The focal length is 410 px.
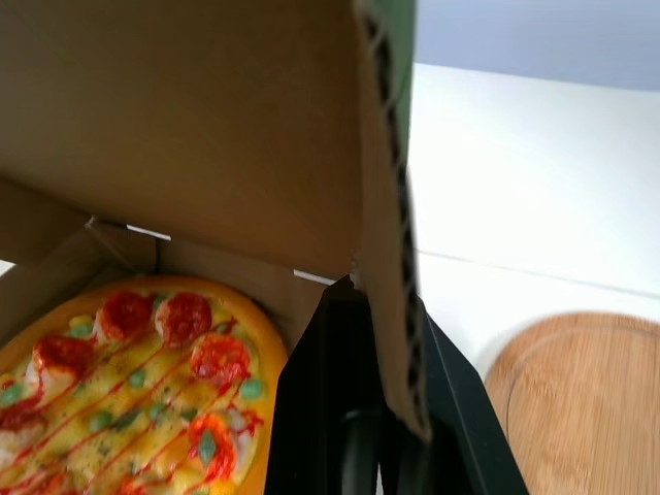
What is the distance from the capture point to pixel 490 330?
0.254 m

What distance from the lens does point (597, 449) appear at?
19.8 cm

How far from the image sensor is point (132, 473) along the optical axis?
178 mm

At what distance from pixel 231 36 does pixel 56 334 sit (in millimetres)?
219

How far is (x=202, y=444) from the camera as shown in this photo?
18.6 centimetres

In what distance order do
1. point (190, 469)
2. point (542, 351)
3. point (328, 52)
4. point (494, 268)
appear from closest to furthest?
point (328, 52), point (190, 469), point (542, 351), point (494, 268)

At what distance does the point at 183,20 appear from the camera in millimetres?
66

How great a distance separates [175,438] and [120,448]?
0.025 m

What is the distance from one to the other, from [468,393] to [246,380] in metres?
0.161

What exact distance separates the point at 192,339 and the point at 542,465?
0.613ft

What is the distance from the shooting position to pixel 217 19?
64 millimetres

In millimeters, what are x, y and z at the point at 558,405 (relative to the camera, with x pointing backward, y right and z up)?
(-213, 120, -83)

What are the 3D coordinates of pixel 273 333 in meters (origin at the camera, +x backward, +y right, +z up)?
(-0.226, -0.032, -0.047)

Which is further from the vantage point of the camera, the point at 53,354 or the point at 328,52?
the point at 53,354

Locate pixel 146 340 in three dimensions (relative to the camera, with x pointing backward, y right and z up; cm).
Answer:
(-22.1, -10.1, -5.0)

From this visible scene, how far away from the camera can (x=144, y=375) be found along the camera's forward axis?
0.208 m

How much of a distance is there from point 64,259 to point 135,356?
7.9 centimetres

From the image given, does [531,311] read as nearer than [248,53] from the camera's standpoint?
No

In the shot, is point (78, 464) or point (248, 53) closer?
point (248, 53)

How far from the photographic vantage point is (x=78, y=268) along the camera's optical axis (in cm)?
24.8

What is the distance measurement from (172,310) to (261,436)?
3.46 inches

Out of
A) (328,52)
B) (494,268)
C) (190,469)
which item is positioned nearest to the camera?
(328,52)

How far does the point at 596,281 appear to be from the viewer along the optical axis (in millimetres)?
286
